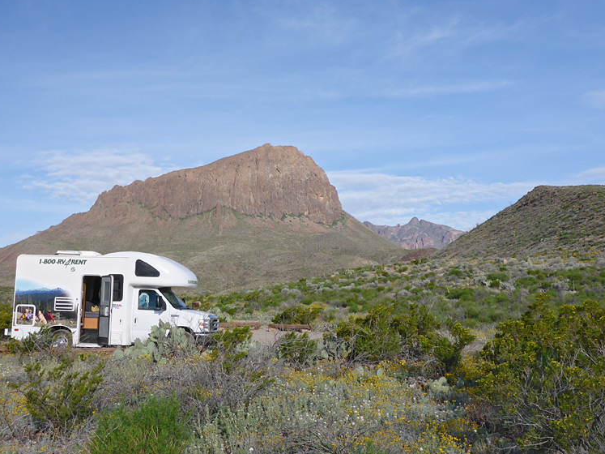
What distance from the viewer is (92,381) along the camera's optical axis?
6.23 meters

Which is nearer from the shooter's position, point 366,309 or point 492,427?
point 492,427

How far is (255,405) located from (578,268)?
842 inches

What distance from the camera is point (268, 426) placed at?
6.13m

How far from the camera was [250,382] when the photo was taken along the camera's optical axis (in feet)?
23.5

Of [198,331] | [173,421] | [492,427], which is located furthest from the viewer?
[198,331]

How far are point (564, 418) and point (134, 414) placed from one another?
4539 millimetres

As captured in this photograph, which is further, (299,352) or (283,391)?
(299,352)

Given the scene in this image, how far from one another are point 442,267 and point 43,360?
24.7 metres

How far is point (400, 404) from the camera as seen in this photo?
23.4ft

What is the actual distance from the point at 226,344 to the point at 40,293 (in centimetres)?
773

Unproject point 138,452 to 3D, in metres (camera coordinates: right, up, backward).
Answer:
(-1.58, -2.17, -4.47)

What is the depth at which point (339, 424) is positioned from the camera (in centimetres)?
565

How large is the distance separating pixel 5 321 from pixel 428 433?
12.5 meters

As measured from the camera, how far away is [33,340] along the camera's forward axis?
1133 centimetres

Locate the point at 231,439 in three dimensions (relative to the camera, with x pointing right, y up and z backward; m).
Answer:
(-0.87, -2.59, -5.73)

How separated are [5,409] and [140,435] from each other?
2.87 metres

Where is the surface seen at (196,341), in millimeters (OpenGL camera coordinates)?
(-2777, -3007, -12237)

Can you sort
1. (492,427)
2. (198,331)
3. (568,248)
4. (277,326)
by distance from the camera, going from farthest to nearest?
(568,248)
(277,326)
(198,331)
(492,427)

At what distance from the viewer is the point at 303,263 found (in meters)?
74.5

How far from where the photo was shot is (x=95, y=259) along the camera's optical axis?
13.3 metres

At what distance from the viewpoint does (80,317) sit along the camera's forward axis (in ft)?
43.1

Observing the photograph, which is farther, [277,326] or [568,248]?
[568,248]
